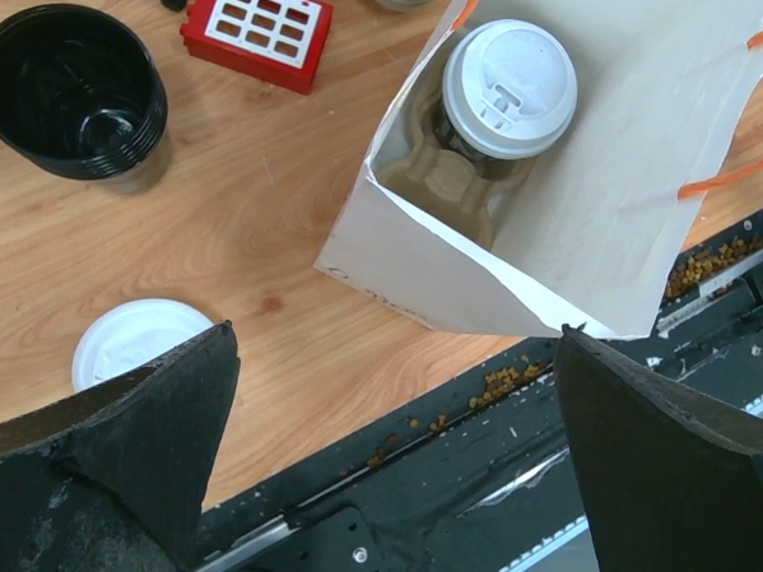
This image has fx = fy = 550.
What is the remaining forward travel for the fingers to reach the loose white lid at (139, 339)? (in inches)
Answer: 4.5 inches or so.
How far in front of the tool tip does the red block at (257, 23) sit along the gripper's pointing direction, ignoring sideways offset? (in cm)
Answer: 31.9 centimeters.
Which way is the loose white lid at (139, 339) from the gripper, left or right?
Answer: The loose white lid at (139, 339)? left.
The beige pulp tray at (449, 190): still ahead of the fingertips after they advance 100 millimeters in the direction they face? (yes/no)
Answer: yes
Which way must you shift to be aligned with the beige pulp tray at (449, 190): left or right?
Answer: right
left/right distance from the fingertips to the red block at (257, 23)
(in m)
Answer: Just about 0.106 meters left.
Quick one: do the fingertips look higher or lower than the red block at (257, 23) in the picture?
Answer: The fingertips are lower in the picture.
